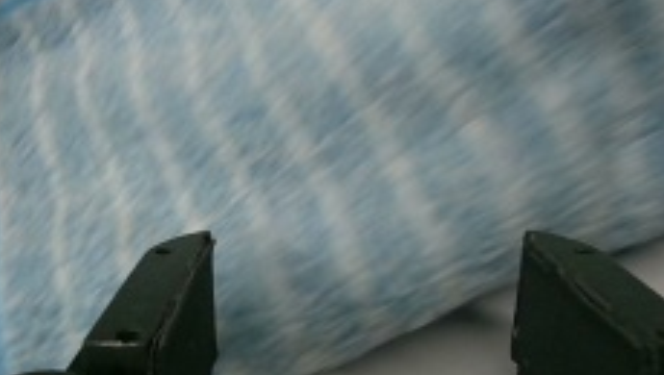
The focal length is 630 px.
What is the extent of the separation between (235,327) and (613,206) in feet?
0.231

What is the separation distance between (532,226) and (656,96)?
0.031 meters

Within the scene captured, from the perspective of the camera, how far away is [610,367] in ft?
0.239

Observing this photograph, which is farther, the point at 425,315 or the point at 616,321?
the point at 425,315

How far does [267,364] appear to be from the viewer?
128mm

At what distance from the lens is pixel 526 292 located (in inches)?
3.67

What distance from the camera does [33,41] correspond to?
8.01 inches

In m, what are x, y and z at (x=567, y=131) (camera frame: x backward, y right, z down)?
(-0.130, 0.047, -0.011)

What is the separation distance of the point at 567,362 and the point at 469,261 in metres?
0.030

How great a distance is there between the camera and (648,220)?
0.112 metres

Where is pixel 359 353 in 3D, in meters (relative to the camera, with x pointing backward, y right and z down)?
(-0.129, 0.006, 0.035)

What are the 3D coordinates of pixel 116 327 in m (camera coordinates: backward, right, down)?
(-0.072, -0.025, 0.016)

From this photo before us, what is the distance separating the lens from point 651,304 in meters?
0.075

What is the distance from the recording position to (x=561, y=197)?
10.6 cm

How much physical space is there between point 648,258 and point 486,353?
0.116ft

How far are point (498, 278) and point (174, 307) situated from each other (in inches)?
2.30

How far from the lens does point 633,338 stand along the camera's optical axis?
6.9 cm

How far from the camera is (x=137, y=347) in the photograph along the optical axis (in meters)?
0.067
